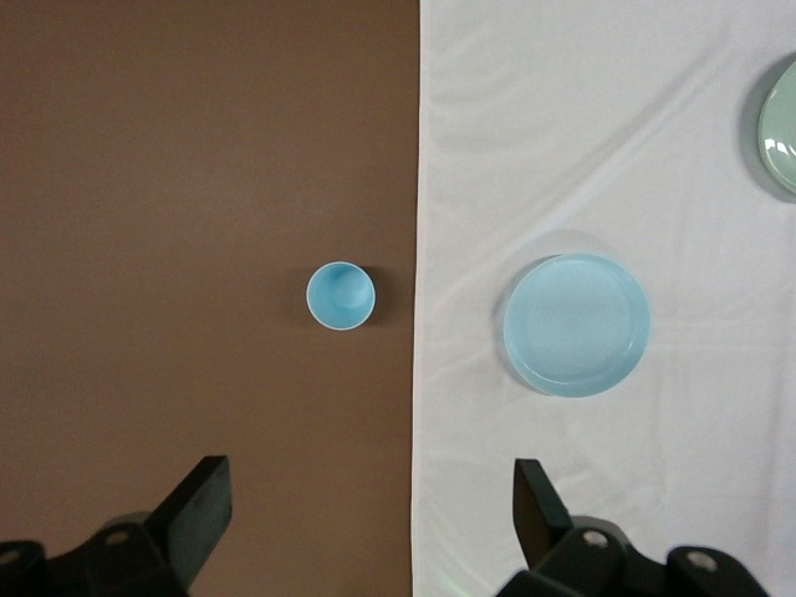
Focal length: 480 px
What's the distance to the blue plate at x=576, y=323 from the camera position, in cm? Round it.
62 centimeters
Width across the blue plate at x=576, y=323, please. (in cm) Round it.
19 centimeters
